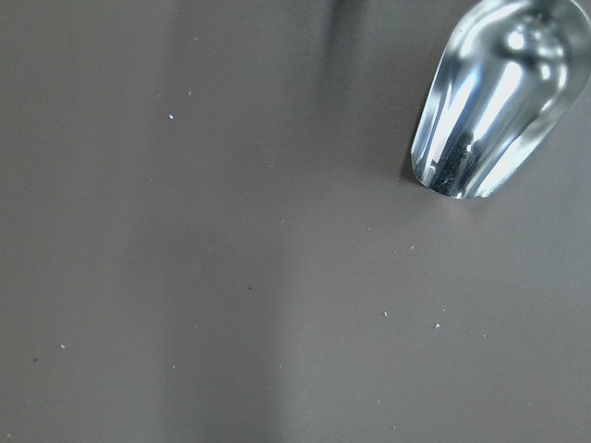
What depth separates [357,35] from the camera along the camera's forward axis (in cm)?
33.1

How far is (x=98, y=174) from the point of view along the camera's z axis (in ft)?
1.101

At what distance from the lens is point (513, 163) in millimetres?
310

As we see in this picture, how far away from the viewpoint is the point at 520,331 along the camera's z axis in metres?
0.328

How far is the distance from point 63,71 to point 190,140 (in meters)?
0.116

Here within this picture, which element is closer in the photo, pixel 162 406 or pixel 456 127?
pixel 456 127

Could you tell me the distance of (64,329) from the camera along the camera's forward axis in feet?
1.104

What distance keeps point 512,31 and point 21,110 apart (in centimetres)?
37.4

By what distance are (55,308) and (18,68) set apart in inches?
7.59

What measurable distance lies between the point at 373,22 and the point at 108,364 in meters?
0.338

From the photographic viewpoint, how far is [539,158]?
1.073ft

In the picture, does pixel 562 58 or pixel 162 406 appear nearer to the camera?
pixel 562 58

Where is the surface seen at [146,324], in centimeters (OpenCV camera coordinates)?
(-11.8, 8.2, 33.5)

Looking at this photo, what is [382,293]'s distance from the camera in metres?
0.331

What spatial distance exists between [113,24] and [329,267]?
25.5cm

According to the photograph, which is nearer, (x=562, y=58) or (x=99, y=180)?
(x=562, y=58)

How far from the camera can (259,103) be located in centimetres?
33.3

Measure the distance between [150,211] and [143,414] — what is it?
6.29 inches

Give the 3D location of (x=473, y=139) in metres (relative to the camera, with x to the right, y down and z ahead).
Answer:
(0.129, -0.059, 0.311)

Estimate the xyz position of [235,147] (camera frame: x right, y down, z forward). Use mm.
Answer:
(-48, -57, 333)

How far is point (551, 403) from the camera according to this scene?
327 millimetres
